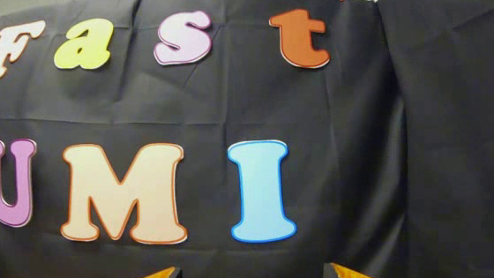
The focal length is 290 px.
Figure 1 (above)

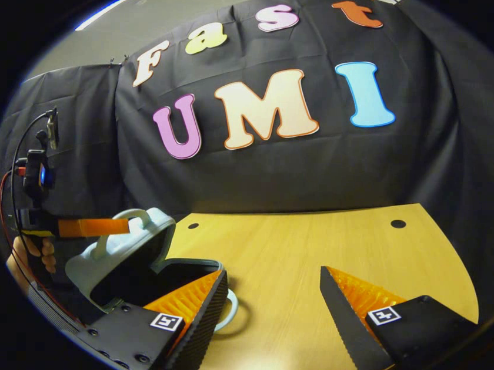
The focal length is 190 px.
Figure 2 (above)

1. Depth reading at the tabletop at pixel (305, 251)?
Roughly 49.0 cm
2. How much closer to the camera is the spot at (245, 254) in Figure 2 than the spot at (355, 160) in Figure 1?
25.0 cm
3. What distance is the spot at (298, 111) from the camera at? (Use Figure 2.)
Roughly 62.1 cm
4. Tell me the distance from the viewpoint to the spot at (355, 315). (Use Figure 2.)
Roughly 6.3 cm
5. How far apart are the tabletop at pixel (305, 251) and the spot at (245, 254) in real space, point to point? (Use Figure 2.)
Roughly 18.1 cm
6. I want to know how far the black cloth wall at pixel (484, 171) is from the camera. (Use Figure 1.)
Roughly 51.9 cm
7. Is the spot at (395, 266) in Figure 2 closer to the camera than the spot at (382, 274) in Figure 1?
Yes
